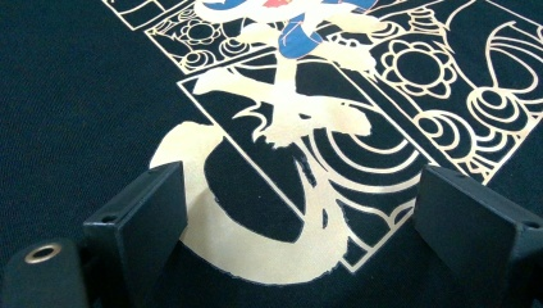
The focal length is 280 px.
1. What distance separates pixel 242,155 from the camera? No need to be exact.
11 cm
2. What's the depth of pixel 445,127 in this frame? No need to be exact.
12 cm
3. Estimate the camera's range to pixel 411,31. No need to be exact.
15 cm
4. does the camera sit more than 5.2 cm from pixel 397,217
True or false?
true
